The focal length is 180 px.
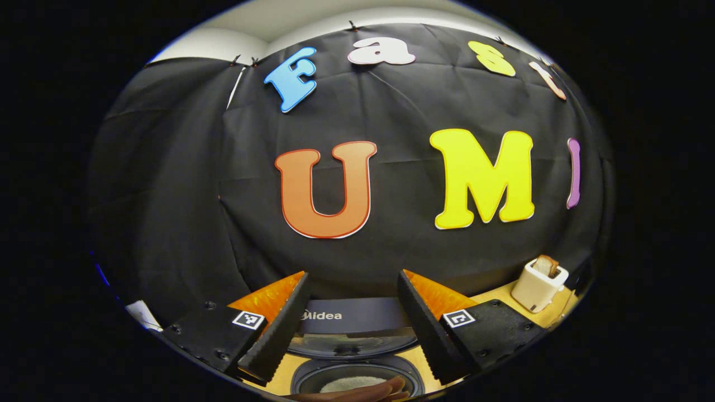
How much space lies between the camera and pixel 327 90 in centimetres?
45.5

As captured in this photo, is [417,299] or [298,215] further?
[298,215]

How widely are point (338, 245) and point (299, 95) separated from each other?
570 mm

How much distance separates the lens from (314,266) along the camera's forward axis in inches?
19.34

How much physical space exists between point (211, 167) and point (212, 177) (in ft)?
0.136

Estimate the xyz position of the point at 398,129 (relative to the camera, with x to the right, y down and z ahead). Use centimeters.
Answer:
(10.8, -21.9, 41.9)

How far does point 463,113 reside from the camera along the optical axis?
0.346 meters

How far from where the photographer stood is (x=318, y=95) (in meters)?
0.465

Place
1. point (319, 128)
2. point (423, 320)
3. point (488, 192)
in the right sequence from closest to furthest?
point (423, 320), point (488, 192), point (319, 128)

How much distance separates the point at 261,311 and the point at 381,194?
0.403 m

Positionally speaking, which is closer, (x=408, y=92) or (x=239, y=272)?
(x=408, y=92)

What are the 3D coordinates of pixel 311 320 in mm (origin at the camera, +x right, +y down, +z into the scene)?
(-34, 99, 100)

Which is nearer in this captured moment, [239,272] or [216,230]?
[216,230]

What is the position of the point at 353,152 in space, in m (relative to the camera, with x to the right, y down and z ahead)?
(-0.009, -0.154, 0.462)

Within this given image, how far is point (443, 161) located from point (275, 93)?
2.106ft

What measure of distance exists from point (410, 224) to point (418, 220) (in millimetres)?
21

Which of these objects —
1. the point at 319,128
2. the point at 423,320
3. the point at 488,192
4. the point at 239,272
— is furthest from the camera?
the point at 239,272

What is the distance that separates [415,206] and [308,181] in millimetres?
305

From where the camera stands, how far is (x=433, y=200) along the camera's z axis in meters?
0.412

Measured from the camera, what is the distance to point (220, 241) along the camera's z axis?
0.498 m

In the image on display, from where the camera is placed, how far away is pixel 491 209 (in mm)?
368

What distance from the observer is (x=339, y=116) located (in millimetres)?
463

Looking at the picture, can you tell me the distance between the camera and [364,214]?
459 mm
